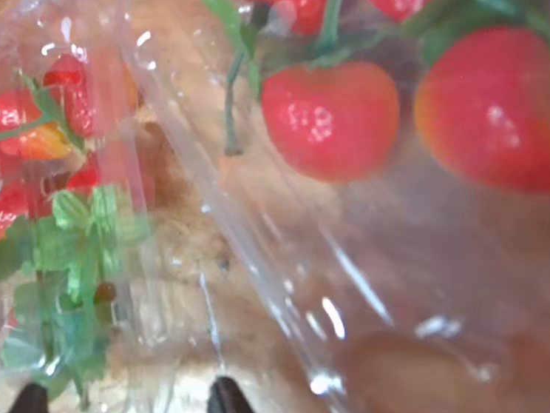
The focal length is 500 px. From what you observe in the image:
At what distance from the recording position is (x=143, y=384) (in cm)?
13.3

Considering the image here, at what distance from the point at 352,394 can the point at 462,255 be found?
34 millimetres

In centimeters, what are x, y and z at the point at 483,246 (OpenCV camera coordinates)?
(3.5, 0.6, 10.6)

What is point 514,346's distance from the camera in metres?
0.10

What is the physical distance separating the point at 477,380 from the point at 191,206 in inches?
2.56

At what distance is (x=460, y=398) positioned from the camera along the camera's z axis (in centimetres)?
10.8

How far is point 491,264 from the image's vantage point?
0.349 feet

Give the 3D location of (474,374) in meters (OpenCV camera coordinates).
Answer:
(0.033, 0.026, 0.108)

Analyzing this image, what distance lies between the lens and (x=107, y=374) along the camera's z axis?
0.445 feet

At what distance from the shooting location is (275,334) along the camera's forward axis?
0.12 metres

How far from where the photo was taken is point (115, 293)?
0.431 feet

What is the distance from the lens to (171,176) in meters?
0.13

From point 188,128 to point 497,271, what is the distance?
0.230 ft

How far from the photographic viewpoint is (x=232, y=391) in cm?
9.6

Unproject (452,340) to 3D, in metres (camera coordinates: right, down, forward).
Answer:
(0.030, 0.022, 0.109)

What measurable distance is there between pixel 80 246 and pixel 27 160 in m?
0.03
